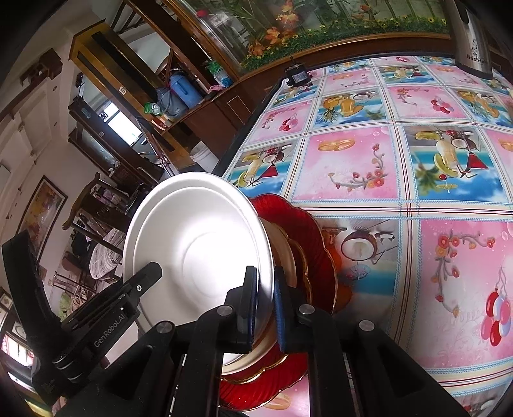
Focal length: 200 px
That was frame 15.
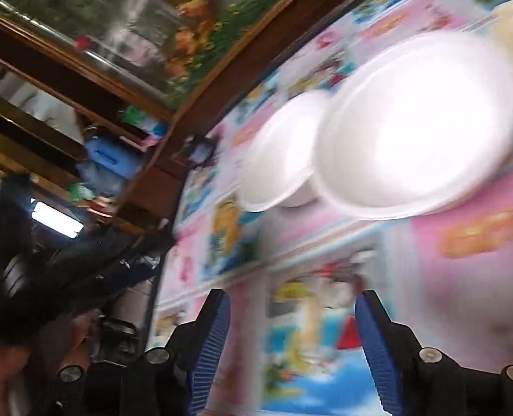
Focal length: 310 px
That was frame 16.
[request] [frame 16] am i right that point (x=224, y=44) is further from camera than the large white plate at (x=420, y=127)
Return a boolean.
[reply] true
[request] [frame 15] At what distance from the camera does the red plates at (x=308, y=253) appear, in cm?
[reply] Around 13.8 centimeters.
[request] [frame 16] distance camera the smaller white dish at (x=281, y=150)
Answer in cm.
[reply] That's 32.2 centimeters.
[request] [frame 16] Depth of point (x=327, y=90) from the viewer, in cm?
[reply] The camera is 35.4 centimeters from point (x=327, y=90).
